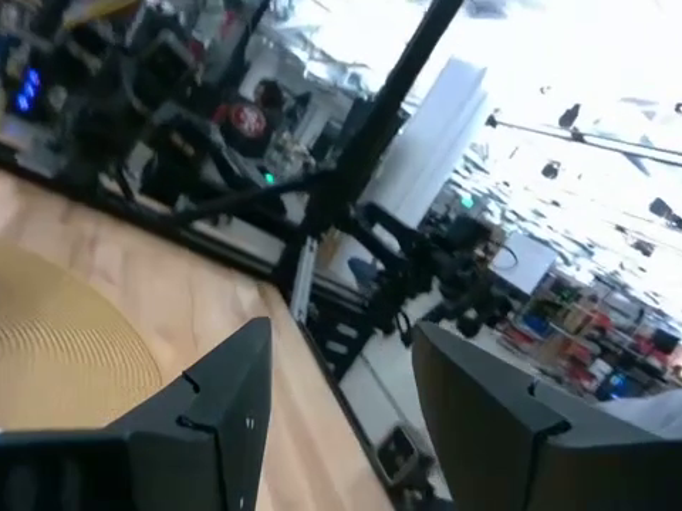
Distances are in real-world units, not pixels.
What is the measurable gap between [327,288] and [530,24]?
3.494 m

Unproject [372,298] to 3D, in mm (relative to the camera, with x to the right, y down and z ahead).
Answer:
(52, 74, 794)

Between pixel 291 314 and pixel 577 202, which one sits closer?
pixel 291 314

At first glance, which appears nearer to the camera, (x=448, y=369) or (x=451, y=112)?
(x=448, y=369)

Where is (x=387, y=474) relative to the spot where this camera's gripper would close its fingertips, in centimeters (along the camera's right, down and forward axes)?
(3.6, 16.3, 27.5)

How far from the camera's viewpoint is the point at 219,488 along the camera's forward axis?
0.198 feet

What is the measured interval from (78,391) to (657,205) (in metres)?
3.705

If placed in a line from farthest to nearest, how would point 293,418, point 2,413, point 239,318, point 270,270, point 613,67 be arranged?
point 613,67 > point 270,270 > point 239,318 > point 293,418 > point 2,413

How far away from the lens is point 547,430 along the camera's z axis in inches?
2.44

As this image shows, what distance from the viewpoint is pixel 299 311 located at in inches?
25.35

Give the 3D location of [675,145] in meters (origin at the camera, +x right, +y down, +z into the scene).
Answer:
(2.188, -0.723, 3.175)

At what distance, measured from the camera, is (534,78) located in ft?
11.477

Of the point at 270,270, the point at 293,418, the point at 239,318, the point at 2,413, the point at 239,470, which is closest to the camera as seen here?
the point at 239,470

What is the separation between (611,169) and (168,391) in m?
3.775

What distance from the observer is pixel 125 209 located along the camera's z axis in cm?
58.9

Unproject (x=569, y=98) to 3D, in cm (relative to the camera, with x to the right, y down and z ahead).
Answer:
(163.1, -112.9, 343.1)

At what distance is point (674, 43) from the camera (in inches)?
121.64

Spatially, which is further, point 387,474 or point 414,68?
point 414,68

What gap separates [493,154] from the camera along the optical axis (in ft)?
11.677

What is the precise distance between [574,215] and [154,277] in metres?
3.437

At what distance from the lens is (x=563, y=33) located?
3.386 metres

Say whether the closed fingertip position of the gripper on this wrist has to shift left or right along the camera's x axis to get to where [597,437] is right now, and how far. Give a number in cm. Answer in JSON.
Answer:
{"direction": "right", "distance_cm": 3.0}

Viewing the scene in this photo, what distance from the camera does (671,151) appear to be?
3.158m

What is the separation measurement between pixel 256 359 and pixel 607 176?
3.749 m

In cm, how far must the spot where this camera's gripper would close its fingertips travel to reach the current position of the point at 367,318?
68.3

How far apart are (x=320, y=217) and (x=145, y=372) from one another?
469 mm

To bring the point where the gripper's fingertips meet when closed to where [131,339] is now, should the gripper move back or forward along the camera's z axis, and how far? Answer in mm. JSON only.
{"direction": "forward", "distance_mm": 249}
